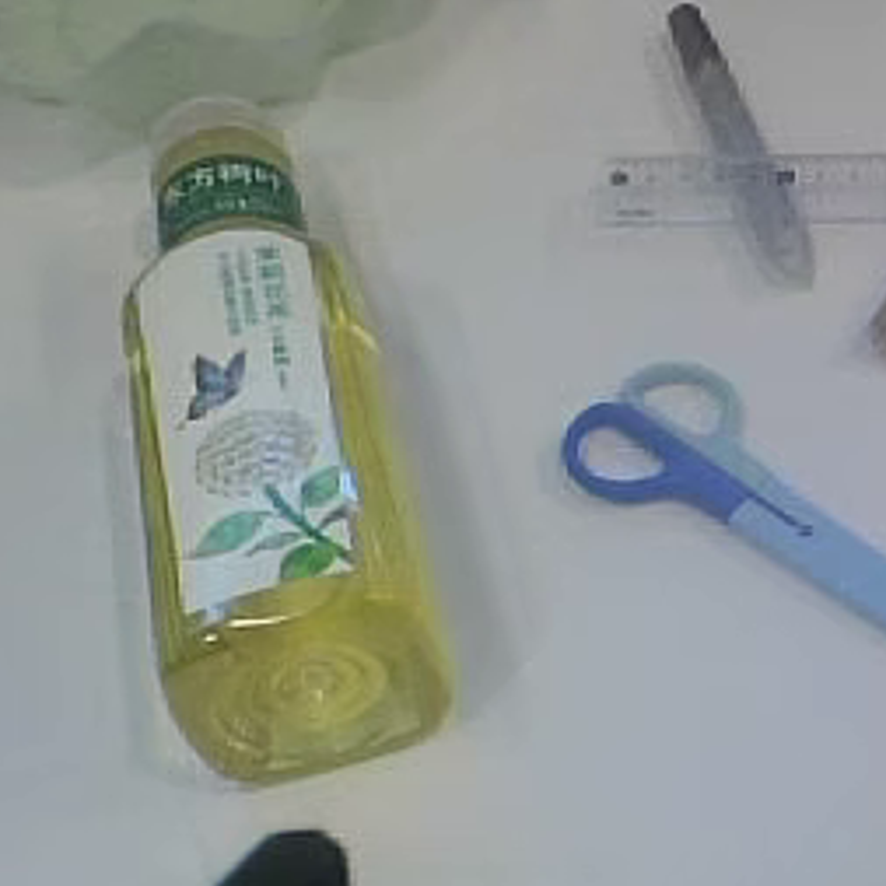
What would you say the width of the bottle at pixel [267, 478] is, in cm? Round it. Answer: About 6 centimeters.
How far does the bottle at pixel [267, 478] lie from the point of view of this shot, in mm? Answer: The bottle at pixel [267, 478] sits about 387 millimeters away.
